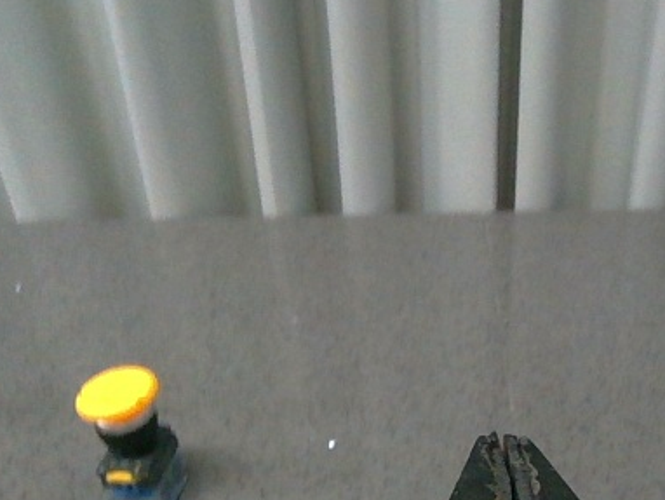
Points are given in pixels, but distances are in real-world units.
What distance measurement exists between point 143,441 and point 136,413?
1.9cm

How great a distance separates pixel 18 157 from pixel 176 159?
0.509ft

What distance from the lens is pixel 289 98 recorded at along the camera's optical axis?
695 millimetres

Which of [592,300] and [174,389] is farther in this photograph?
[592,300]

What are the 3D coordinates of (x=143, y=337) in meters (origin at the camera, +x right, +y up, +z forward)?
(-0.140, -0.066, 0.537)

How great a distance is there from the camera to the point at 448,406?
0.43 meters

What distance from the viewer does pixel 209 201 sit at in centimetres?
76.8

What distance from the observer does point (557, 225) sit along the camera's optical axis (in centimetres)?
65.5

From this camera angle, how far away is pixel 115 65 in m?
0.70

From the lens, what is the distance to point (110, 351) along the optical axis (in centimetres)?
52.4

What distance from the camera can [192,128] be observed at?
0.73m

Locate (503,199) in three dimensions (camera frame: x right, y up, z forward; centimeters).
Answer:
(18.1, 5.3, 72.0)

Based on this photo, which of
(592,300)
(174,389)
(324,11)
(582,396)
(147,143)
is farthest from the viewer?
(147,143)

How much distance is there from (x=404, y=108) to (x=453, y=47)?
8.0cm

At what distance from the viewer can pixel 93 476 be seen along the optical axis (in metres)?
0.41

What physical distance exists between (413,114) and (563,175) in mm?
166

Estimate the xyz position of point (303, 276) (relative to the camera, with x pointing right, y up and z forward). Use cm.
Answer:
(-2.3, -2.3, 60.2)

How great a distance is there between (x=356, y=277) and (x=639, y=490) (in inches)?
11.87

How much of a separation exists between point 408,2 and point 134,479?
488 mm

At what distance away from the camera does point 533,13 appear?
24.47 inches

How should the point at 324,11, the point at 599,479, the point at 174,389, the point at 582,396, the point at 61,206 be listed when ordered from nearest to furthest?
1. the point at 599,479
2. the point at 582,396
3. the point at 174,389
4. the point at 324,11
5. the point at 61,206

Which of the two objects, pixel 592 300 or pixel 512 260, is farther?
pixel 512 260

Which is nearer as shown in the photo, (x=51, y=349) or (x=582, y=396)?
(x=582, y=396)
